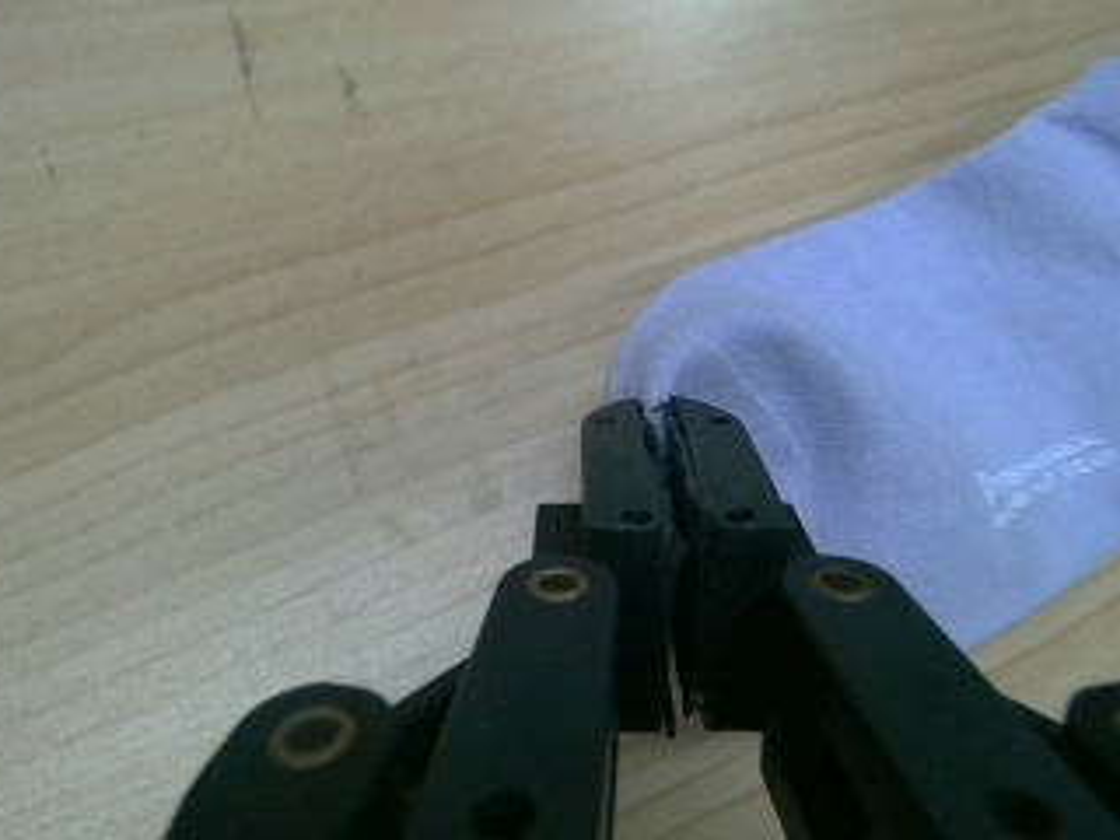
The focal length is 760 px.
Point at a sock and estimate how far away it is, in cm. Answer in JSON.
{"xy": [1006, 358], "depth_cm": 14.9}
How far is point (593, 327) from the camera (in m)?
0.155
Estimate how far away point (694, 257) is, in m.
0.164
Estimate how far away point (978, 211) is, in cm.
16.0
